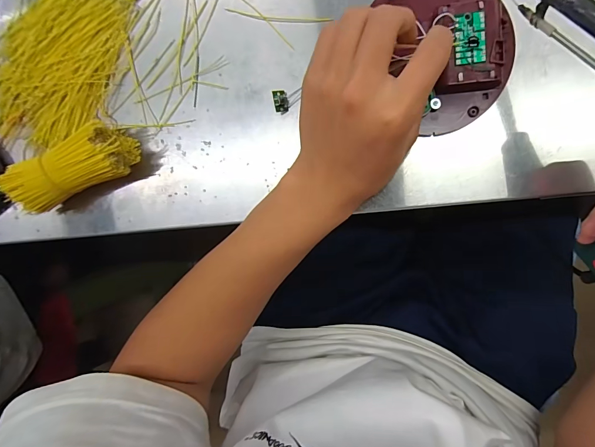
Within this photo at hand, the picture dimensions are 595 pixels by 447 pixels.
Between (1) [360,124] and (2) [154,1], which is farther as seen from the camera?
(2) [154,1]

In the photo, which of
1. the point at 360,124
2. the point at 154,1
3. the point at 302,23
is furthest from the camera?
the point at 154,1

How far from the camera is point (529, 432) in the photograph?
1.135 ft

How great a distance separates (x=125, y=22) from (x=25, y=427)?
321 millimetres

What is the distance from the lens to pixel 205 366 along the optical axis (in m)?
0.310

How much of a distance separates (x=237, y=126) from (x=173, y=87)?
6.9 cm

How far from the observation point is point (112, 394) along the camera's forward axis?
25.0 centimetres

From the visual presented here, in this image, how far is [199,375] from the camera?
1.011 feet

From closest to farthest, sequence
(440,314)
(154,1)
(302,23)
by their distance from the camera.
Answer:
(302,23)
(154,1)
(440,314)

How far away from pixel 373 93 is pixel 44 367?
2.904 feet

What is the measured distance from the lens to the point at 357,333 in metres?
0.375

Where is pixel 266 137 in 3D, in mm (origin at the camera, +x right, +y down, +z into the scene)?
(-25, -75, 296)

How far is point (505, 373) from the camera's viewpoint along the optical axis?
0.336 m

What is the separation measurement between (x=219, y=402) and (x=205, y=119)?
343 millimetres

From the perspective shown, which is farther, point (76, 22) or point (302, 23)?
point (76, 22)

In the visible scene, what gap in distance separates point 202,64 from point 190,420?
0.958ft

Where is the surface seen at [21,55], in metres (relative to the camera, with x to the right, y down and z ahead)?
(-0.244, -0.151, 0.333)

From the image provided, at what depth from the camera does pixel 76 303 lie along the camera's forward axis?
3.271 ft

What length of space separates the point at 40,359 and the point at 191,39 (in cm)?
74.5

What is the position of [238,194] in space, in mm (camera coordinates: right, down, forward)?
(-51, -26, 309)

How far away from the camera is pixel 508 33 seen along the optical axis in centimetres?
23.5

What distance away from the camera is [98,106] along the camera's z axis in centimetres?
33.1
